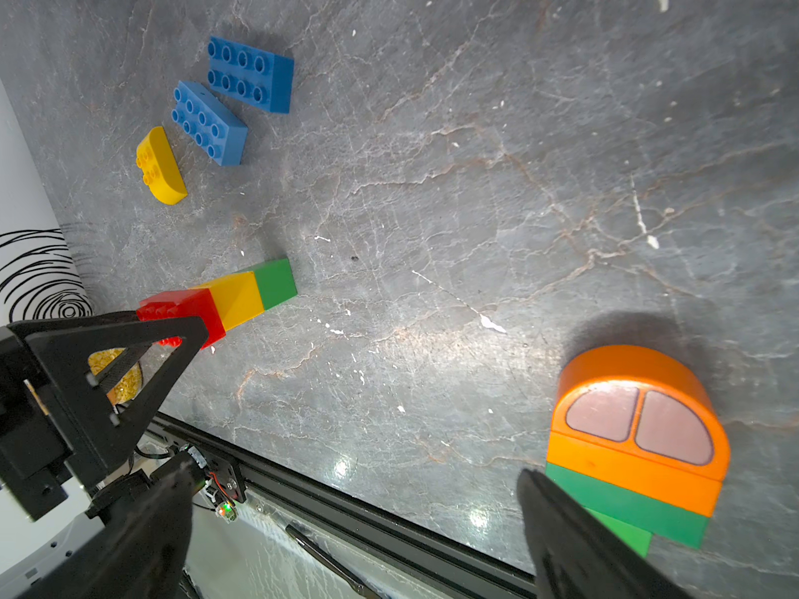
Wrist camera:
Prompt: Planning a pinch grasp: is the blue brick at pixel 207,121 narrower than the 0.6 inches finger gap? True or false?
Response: False

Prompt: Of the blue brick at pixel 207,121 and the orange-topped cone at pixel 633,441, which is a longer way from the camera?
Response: blue brick

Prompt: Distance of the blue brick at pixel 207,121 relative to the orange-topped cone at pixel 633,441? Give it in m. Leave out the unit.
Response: 0.327

